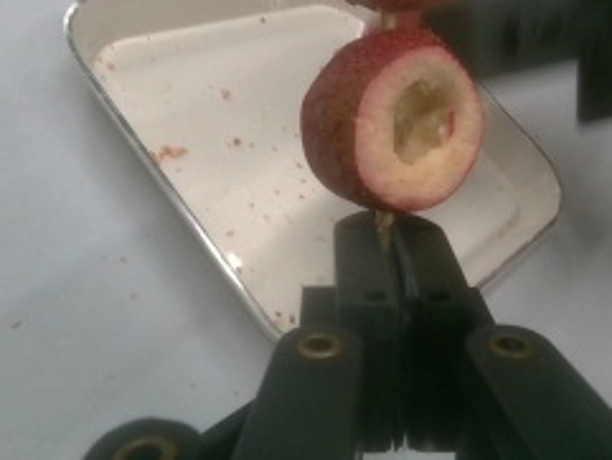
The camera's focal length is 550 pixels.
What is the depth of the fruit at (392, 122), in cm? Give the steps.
Physical size ≈ 3.0 cm
Edges: (392, 31), (392, 209)
Size in the image = 209 - 31 = 178 px
Depth = focal length * physical size / size in the image = 550 * 3.0 / 178 = 9.3 cm
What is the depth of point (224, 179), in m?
0.177
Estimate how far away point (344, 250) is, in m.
0.097
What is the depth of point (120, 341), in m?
0.140
